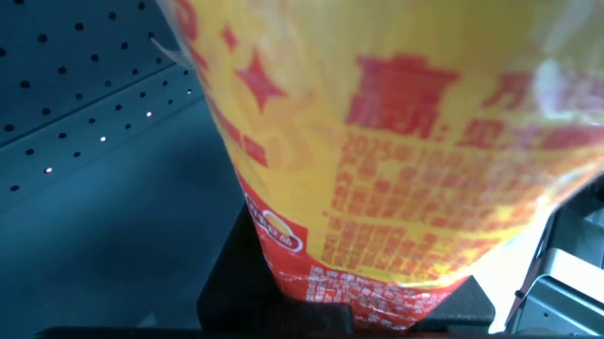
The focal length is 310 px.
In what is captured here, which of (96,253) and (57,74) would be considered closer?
(57,74)

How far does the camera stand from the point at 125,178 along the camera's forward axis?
11.39 inches

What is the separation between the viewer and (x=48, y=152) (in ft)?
0.786

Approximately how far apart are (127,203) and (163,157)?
5.5 cm

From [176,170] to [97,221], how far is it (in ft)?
0.272

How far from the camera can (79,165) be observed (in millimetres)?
265

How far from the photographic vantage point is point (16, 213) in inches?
9.50

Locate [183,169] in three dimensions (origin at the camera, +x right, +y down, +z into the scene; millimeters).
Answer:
(-123, -5, 321)

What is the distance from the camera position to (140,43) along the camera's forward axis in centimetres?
24.9

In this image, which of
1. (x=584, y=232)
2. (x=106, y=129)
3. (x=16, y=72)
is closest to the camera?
(x=16, y=72)

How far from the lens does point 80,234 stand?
0.892 feet

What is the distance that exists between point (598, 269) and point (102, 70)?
57.1 cm

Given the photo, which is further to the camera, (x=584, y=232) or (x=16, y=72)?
(x=584, y=232)

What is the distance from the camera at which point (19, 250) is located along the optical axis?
0.247m

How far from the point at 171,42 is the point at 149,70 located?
1.22 inches

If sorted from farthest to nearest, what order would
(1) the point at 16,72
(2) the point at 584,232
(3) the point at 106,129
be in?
1. (2) the point at 584,232
2. (3) the point at 106,129
3. (1) the point at 16,72

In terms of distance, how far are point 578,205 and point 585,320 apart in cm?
16.7

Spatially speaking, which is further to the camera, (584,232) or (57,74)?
(584,232)

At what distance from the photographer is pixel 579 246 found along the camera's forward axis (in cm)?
39.9

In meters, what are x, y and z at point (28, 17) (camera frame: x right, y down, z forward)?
(-0.169, -0.097, 0.189)

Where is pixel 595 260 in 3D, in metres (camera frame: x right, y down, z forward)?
(0.370, 0.109, 0.384)

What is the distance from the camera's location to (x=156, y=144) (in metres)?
0.305

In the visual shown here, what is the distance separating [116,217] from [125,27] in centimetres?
16.6
